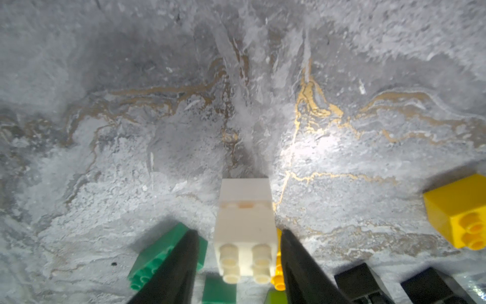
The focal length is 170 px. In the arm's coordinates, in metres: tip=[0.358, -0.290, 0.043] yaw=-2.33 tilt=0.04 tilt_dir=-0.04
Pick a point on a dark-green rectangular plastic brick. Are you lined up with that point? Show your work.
Dark-green rectangular plastic brick: pixel (152, 257)
Where the gripper would land: (240, 242)
Offset right in the picture ≈ -0.066 m
Offset up in the picture ≈ -0.041 m
Picture right, in the arm's axes = (cos(yaw), sin(yaw)) = (cos(-2.33), sin(-2.33)) = (-0.688, -0.725)
Picture up, in the arm's axes = (-sin(yaw), cos(yaw)) = (0.725, -0.688)
Move = offset right × picture right + offset up × picture up = -0.066 × (-0.688, -0.725) + (-0.041) × (0.725, -0.688) = (0.016, 0.076) m
Goal = tip + move = (0.358, -0.290) + (0.016, 0.076) = (0.374, -0.214) m
Distance to move = √(0.016² + 0.076²) = 0.078 m
Lined up (within 0.02 m)? 0.078 ≥ 0.02, so no
